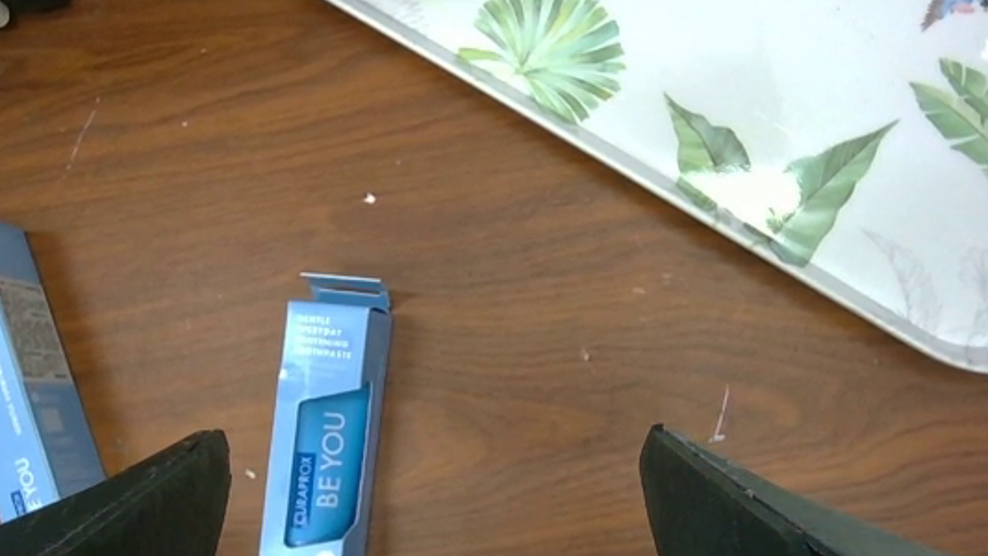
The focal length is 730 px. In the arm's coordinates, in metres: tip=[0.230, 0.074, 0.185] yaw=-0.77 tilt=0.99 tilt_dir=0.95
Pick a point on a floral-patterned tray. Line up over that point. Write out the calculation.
Floral-patterned tray: pixel (792, 67)
Spot straight below the gripper: (522, 435)
Offset right in the picture ≈ 0.115 m
Offset up in the picture ≈ 0.150 m
Picture right, in the arm's axes = (cos(yaw), sin(yaw)) = (cos(-0.77), sin(-0.77)) = (0.718, -0.696)
Picture up, in the arm's axes = (-sin(yaw), cos(yaw)) = (0.696, 0.718)
Move = offset right * picture right + offset up * picture up = 0.115 * (0.718, -0.696) + 0.150 * (0.696, 0.718) = (0.187, 0.028) m
New position = tip + move = (0.230, 0.074) + (0.187, 0.028) = (0.417, 0.102) m
Length of the move = sqrt(0.187^2 + 0.028^2) = 0.189 m
Already lined up (within 0.02 m)? 0.189 >= 0.02, so no
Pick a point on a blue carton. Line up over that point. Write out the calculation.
Blue carton: pixel (340, 328)
Spot straight below the gripper: (522, 435)
Offset right in the picture ≈ -0.070 m
Offset up in the picture ≈ 0.044 m
Picture right, in the arm's axes = (cos(yaw), sin(yaw)) = (cos(-0.77), sin(-0.77)) = (0.718, -0.696)
Picture up, in the arm's axes = (-sin(yaw), cos(yaw)) = (0.696, 0.718)
Move = offset right * picture right + offset up * picture up = -0.070 * (0.718, -0.696) + 0.044 * (0.696, 0.718) = (-0.020, 0.080) m
New position = tip + move = (0.230, 0.074) + (-0.020, 0.080) = (0.210, 0.154) m
Length of the move = sqrt((-0.020)^2 + 0.080^2) = 0.082 m
Already lined up (within 0.02 m)? 0.082 >= 0.02, so no
